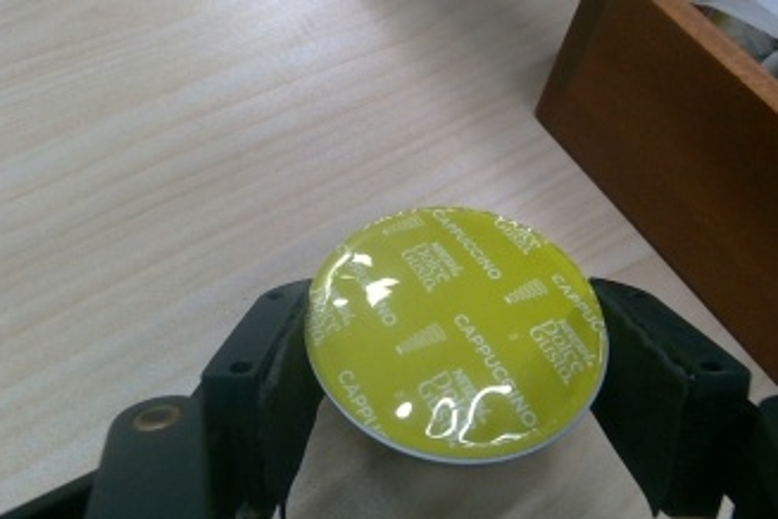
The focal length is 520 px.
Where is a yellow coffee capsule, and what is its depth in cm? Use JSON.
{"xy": [460, 341], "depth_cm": 8.5}
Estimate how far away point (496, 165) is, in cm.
15.0
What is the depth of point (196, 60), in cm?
15.7
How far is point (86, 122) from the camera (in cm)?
14.5
